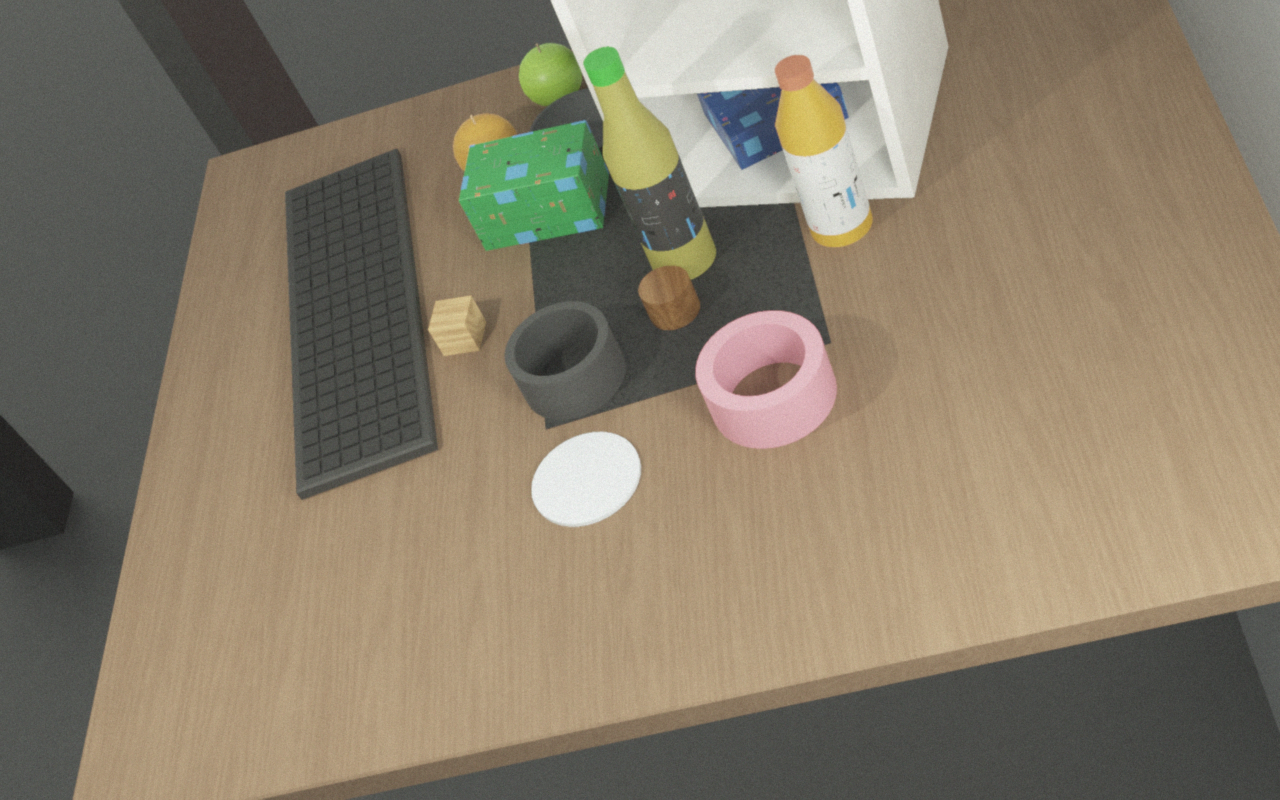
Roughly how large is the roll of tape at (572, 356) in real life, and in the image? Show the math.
Real size ≈ 9.0 cm
Edge pixels: (517, 384), (613, 336)
Apparent size = sqrt((613 - 517)^2 + (384 - 336)^2) = 107 px
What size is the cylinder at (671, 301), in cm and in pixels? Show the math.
Real size ≈ 5.5 cm
Edge pixels: (656, 269), (682, 326)
Apparent size = sqrt((682 - 656)^2 + (326 - 269)^2) = 63 px
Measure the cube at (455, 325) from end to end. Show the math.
Real size ≈ 5.5 cm
Edge pixels: (428, 329), (485, 321)
Apparent size = sqrt((485 - 428)^2 + (329 - 321)^2) = 58 px
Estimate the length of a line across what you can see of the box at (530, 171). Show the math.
Real size ≈ 10.1 cm
Edge pixels: (522, 134), (545, 238)
Apparent size = sqrt((545 - 522)^2 + (238 - 134)^2) = 107 px
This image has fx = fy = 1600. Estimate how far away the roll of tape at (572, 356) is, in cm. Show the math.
Distance from the camera = focal length * real size / apparent size = 1600 * 9.0 / 107 = 134.6 cm
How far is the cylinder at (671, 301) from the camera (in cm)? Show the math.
Distance from the camera = focal length * real size / apparent size = 1600 * 5.5 / 63 = 139.7 cm
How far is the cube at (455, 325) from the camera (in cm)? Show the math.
Distance from the camera = focal length * real size / apparent size = 1600 * 5.5 / 58 = 151.7 cm
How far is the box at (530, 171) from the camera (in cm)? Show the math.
Distance from the camera = focal length * real size / apparent size = 1600 * 10.1 / 107 = 151.0 cm
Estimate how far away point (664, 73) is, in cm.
139.1
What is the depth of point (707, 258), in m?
1.427
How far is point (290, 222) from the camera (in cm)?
165.6
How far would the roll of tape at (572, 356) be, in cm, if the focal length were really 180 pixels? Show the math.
Distance from the camera = focal length * real size / apparent size = 180 * 9.0 / 107 = 15.1 cm
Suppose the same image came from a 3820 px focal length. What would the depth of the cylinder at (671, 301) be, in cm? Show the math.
Distance from the camera = focal length * real size / apparent size = 3820 * 5.5 / 63 = 333.5 cm
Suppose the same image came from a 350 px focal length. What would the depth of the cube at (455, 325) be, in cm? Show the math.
Distance from the camera = focal length * real size / apparent size = 350 * 5.5 / 58 = 33.2 cm
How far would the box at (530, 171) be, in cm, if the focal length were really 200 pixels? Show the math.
Distance from the camera = focal length * real size / apparent size = 200 * 10.1 / 107 = 18.9 cm
